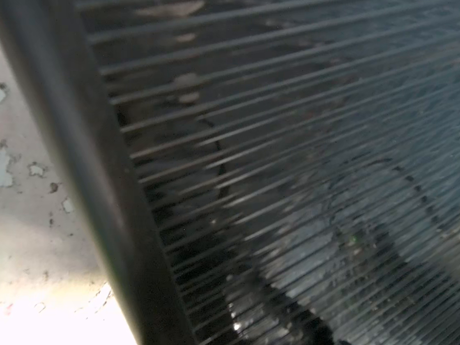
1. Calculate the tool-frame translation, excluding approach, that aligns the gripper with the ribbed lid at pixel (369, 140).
right 3.6 centimetres; up 6.1 centimetres
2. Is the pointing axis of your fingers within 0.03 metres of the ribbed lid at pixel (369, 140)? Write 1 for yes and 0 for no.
0
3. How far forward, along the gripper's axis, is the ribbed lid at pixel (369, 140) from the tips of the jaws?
about 1.6 centimetres
